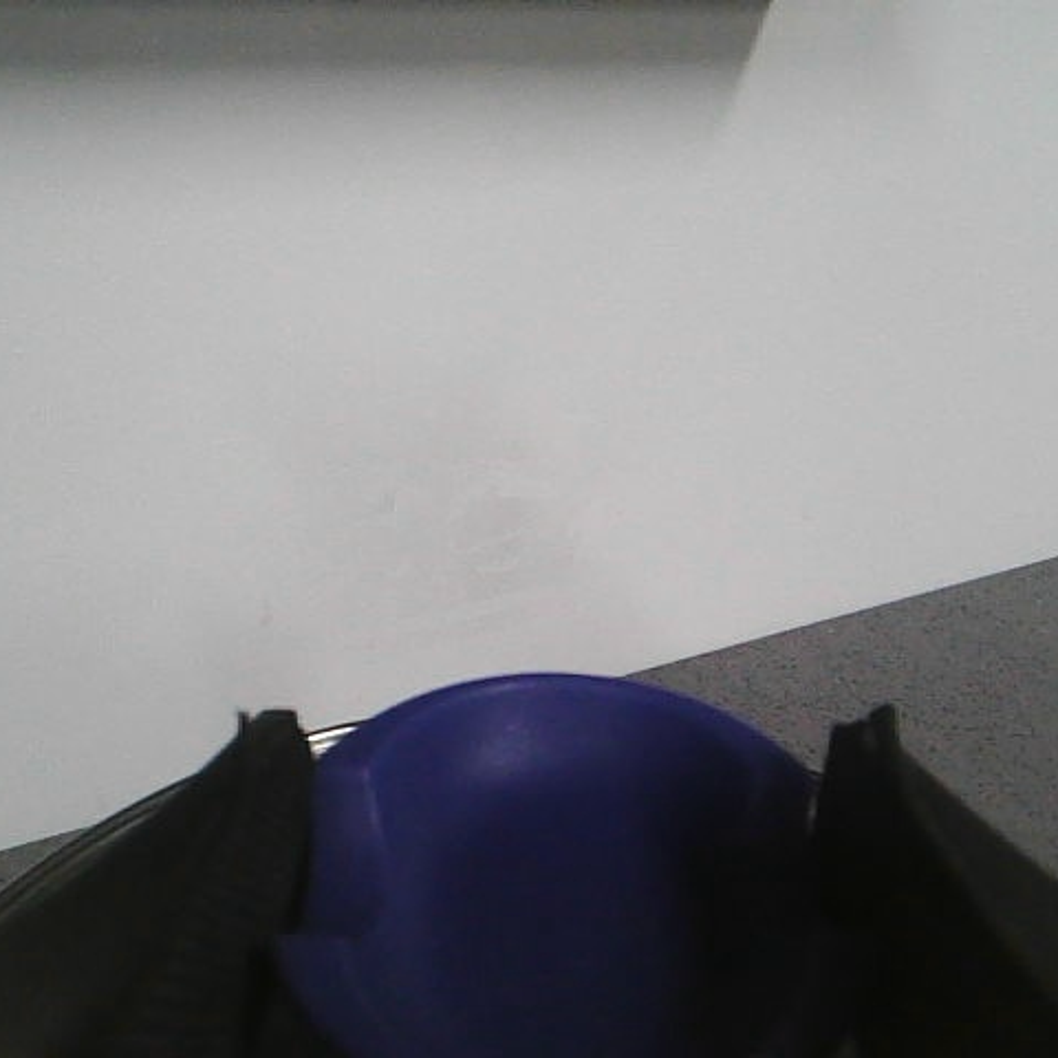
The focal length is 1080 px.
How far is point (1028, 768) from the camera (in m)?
0.43
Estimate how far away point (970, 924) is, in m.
0.08
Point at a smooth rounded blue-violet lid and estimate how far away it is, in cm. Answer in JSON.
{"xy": [560, 869], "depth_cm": 11.9}
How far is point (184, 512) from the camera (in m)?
0.36
